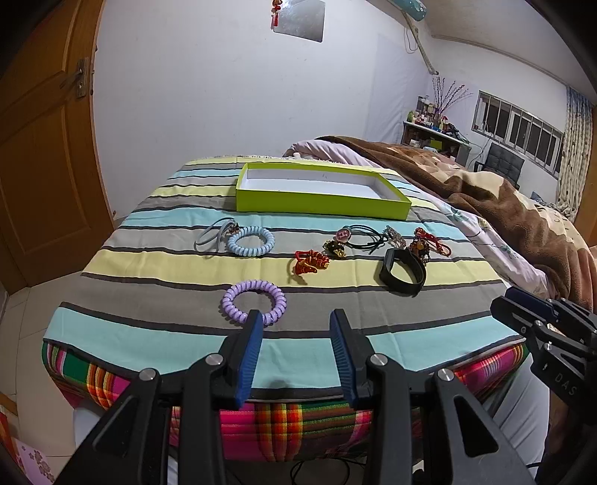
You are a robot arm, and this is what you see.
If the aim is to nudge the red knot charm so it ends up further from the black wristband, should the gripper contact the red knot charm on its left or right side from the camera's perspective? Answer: Right
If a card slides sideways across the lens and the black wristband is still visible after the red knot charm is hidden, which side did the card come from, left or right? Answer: Left
